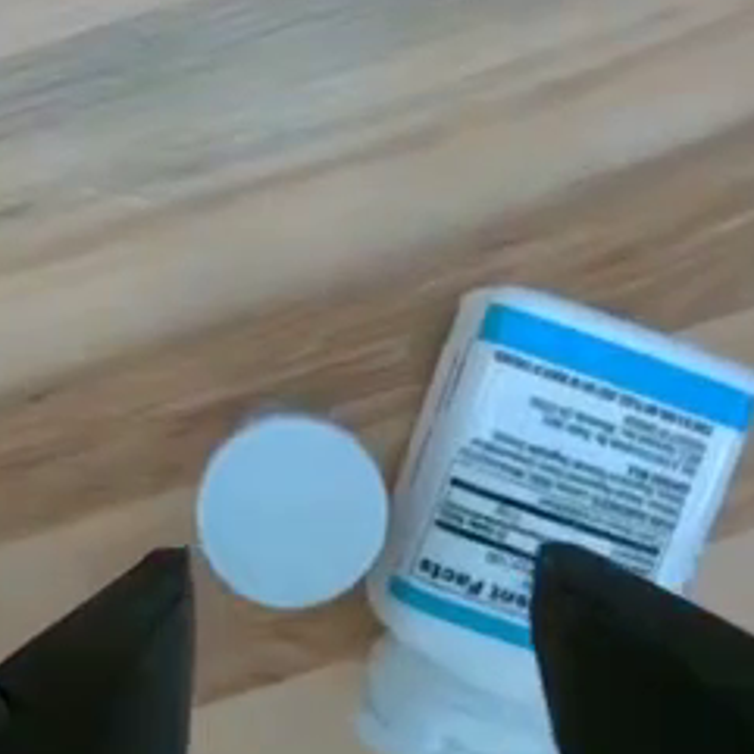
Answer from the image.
Q1. Once the image is turned upside down by a half-turn rotation, is the small white-capped bottle at 583,420 on the left or right of the white cap at 292,495?
A1. left

Q2. If the arms must not cross, with one working from the image's left and the other from its right, which object goes to the right arm, the white cap at 292,495 or the small white-capped bottle at 583,420?
A2. the small white-capped bottle

